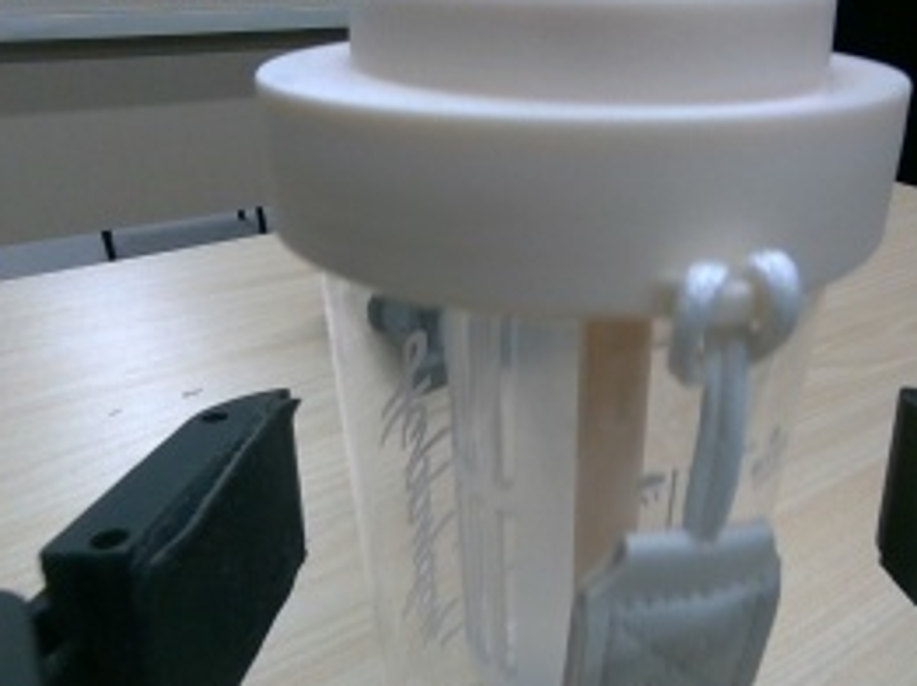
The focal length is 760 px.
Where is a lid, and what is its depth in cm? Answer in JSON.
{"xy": [572, 131], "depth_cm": 6.9}
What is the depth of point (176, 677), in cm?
7.0
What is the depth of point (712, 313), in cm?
7.4
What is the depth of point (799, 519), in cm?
28.1
